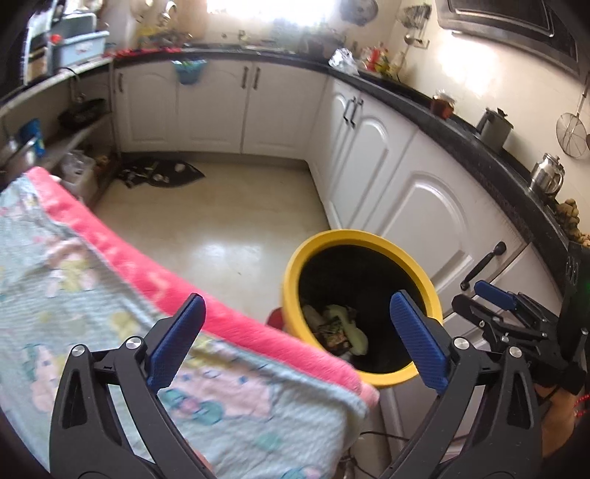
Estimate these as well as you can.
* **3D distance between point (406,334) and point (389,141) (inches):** 25.4
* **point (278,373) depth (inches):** 6.7
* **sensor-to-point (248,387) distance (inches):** 6.2
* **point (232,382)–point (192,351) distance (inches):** 1.8
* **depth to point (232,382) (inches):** 6.2
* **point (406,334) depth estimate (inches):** 3.5
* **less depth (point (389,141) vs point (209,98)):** point (389,141)
